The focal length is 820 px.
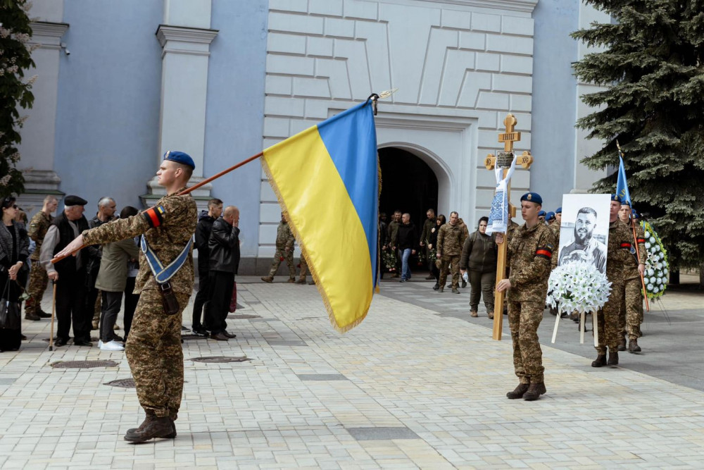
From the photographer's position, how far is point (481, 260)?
562 inches

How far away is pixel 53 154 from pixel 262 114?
16.9 feet

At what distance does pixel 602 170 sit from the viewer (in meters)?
23.1

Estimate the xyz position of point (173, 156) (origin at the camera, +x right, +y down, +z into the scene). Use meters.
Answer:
(-1.30, -0.58, 6.02)

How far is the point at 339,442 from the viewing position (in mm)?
5902

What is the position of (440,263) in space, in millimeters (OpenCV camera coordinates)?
(2042, 667, 19031)

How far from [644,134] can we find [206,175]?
10925mm

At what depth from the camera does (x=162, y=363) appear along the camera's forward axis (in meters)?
5.95

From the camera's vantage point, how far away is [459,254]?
1852 centimetres

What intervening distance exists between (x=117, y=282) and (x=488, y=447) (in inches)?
223

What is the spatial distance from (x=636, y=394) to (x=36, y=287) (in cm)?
936

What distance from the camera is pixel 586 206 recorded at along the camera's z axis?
10.5 meters

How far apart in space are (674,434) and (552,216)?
29.0ft

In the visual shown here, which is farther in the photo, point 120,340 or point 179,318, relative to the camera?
point 120,340

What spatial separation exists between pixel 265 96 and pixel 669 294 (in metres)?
11.1

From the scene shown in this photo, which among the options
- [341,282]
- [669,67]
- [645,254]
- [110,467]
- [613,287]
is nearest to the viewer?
[110,467]

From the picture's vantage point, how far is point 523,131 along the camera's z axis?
22891 mm

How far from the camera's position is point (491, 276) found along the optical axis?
1420cm

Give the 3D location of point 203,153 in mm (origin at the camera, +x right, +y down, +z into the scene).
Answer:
(-3701, -2030, 20469)

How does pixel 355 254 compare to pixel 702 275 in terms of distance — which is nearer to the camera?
pixel 355 254

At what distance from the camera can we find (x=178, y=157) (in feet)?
19.7

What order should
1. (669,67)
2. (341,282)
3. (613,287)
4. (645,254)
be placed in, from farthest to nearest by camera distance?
1. (669,67)
2. (645,254)
3. (613,287)
4. (341,282)
